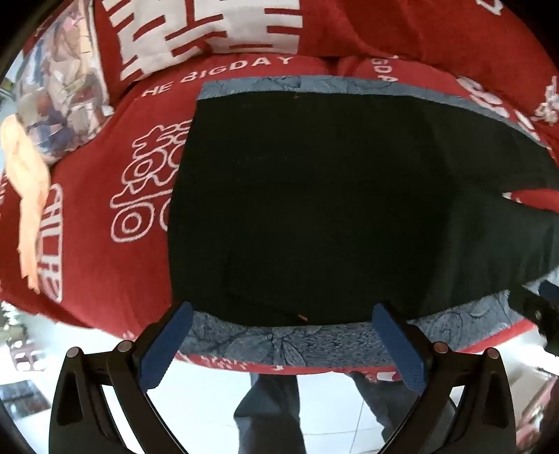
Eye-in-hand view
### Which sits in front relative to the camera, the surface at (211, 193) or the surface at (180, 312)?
surface at (180, 312)

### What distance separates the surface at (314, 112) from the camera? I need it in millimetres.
217

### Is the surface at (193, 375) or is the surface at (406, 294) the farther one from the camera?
surface at (193, 375)

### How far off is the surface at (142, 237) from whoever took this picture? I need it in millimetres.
207

